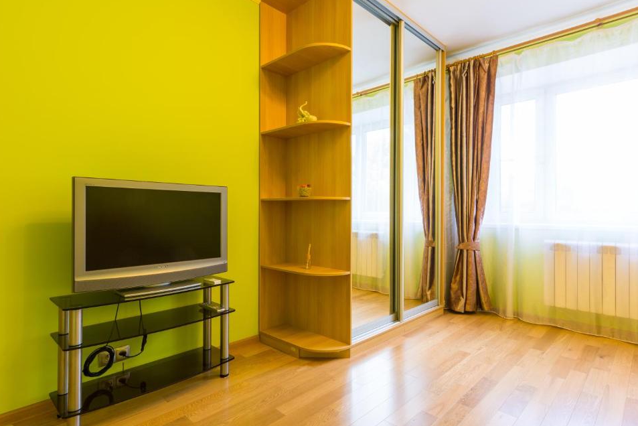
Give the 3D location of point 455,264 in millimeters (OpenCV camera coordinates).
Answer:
(1394, 522, 3502)

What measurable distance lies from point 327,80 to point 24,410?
2595 mm

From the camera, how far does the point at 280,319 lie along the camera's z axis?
9.27ft

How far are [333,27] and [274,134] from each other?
0.87 m

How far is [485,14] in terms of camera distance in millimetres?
2907

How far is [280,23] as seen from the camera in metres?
2.81

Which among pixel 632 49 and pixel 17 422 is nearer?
pixel 17 422

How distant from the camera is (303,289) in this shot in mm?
2724

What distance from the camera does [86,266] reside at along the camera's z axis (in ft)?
5.35

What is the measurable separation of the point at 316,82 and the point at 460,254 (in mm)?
2167

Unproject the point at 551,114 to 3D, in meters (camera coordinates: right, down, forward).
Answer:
(2.01, -0.85, 2.97)

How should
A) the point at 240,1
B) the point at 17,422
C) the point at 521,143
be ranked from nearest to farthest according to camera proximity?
the point at 17,422, the point at 240,1, the point at 521,143

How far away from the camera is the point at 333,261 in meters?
2.50

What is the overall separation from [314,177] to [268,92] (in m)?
0.77

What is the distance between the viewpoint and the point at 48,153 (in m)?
1.77

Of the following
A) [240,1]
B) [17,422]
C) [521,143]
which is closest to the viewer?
[17,422]

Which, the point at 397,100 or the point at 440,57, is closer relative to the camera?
the point at 397,100

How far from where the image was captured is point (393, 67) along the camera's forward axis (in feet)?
9.64

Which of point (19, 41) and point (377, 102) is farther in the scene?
point (377, 102)

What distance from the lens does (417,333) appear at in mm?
2866

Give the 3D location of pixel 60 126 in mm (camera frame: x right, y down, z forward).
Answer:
(-1329, -442, 1806)

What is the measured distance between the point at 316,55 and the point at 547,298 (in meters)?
2.82

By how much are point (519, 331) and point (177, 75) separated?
10.8ft
